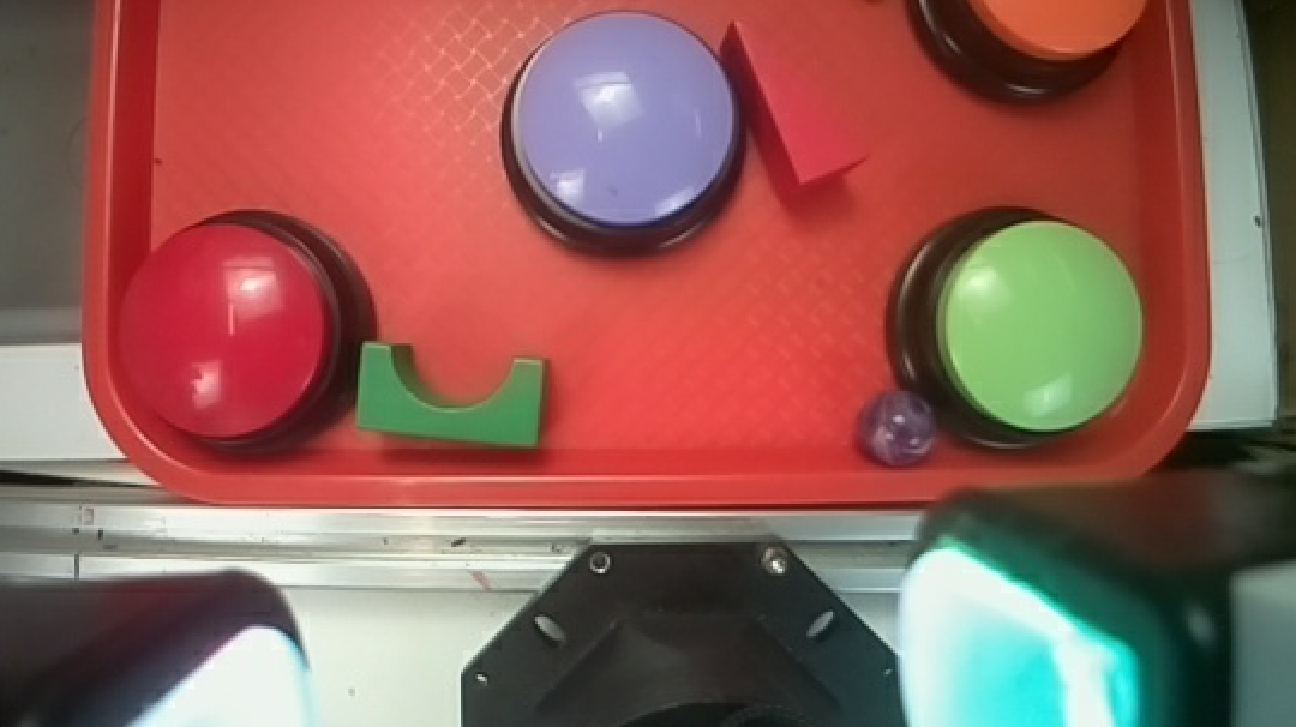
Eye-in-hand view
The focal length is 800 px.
the red button near x=226, y=329 aperture needed ... 0.07 meters
estimated 3D distance, the red button near x=226, y=329 to the small dark green arch-shaped block near x=397, y=406 ... 0.06 meters
